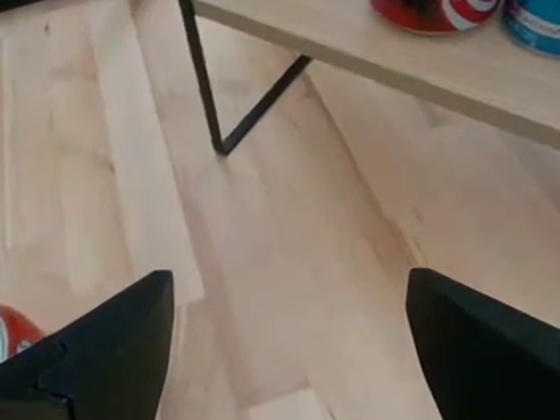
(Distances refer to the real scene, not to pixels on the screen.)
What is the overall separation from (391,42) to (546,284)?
0.627 feet

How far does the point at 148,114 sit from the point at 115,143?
0.040 meters

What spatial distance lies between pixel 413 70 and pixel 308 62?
0.230 m

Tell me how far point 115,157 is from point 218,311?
0.167 meters

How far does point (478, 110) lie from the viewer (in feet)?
0.792

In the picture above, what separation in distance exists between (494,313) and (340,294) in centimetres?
26.2

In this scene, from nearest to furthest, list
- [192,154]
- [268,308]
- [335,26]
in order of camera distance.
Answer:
1. [335,26]
2. [268,308]
3. [192,154]

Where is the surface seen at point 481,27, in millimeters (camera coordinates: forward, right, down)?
(263, 101, -92)

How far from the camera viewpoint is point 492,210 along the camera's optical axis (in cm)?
37.3

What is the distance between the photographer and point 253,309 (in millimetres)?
343

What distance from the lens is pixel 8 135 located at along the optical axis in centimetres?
44.8

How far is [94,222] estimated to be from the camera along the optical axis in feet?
1.277

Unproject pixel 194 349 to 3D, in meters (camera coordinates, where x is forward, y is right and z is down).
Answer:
(0.330, -0.055, 0.090)

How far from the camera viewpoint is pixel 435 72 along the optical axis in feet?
0.818

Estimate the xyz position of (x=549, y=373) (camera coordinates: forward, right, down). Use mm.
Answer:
(67, 34, 21)

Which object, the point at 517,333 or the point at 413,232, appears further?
the point at 413,232

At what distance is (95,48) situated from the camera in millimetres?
505

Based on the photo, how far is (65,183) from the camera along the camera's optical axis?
0.413 m

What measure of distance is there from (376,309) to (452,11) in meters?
0.184

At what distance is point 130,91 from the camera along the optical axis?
46.7 cm

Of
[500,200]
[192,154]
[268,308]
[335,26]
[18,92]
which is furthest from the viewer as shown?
[18,92]

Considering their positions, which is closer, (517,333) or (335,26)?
(517,333)

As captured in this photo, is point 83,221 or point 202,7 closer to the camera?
point 202,7
